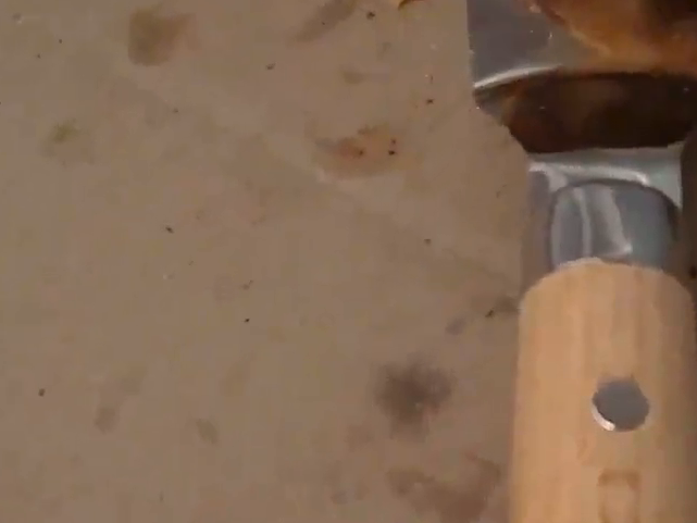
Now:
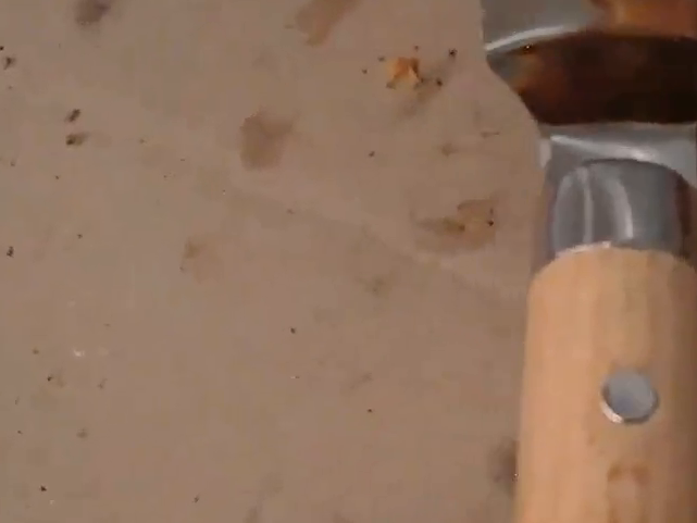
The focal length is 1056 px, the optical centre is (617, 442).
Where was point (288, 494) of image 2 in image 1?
[148, 396]
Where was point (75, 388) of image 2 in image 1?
out of view
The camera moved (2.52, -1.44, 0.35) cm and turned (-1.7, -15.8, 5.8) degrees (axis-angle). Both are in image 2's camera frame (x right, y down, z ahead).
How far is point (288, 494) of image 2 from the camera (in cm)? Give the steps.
Match in image 1: (148, 396)
Lens distortion: too large to triangulate
Estimated depth ≈ 16.1 cm
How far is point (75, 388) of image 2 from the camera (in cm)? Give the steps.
Match in image 1: out of view, so can't triangulate
Estimated depth ≈ 17.4 cm
